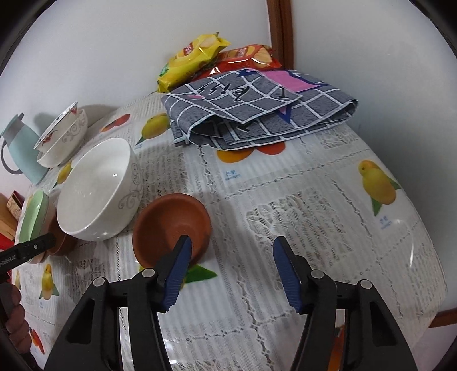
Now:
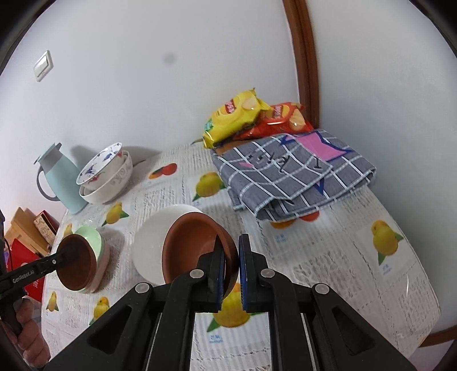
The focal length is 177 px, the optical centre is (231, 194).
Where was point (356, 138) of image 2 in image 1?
[334, 85]
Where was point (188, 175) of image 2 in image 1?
[138, 122]
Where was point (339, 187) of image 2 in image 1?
[311, 117]
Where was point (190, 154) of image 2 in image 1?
[145, 103]
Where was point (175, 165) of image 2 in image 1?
[128, 115]
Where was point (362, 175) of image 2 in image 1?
[341, 105]
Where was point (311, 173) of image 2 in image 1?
[274, 101]
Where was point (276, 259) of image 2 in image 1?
[223, 201]
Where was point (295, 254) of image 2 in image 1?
[250, 195]
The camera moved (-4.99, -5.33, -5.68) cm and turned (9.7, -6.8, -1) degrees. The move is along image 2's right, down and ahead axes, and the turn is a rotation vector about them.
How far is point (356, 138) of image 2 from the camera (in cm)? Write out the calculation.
Match in image 1: (334, 85)
Lens distortion: too large to triangulate
Depth by eye: about 37.7 cm
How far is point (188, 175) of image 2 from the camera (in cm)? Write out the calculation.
Match in image 1: (138, 122)
Lens distortion: too large to triangulate
Depth by eye: about 39.8 cm
